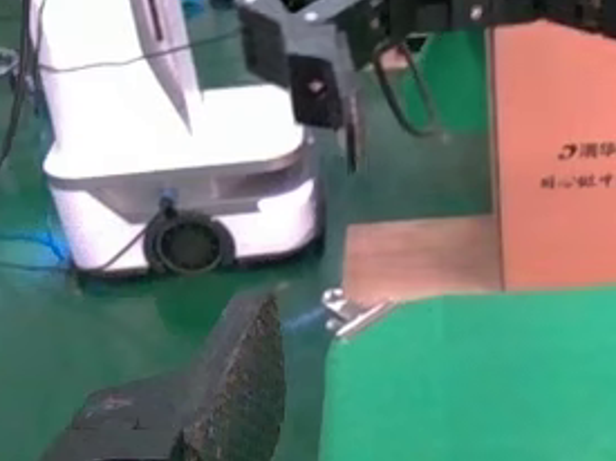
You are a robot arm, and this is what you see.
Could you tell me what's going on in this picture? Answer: A robot's gripper hangs over a workspace with a green-covered surface, an orange-brown box with dark printing, a metal clip, and a white wheeled machine on a green floor.
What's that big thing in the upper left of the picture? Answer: It's a white machine on a wheeled base, likely a mobile robot.
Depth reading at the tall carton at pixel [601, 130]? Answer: The depth is 1.66 m.
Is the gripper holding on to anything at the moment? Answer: No, the gripper doesn't appear to be holding anything.
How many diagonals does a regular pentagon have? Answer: A regular pentagon has five diagonals.
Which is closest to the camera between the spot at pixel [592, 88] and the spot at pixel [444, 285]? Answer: That's the spot at pixel [592, 88].
